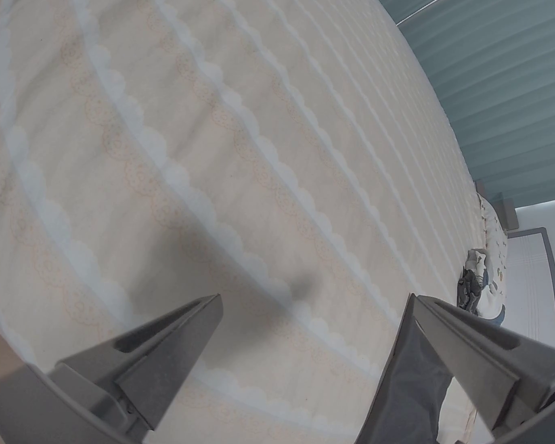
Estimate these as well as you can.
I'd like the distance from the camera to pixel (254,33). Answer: 7.0 inches
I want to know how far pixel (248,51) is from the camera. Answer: 6.8 inches
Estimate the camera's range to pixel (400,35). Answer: 25.5 inches
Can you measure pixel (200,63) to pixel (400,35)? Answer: 43.7 inches
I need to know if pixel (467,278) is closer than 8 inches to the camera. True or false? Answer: false
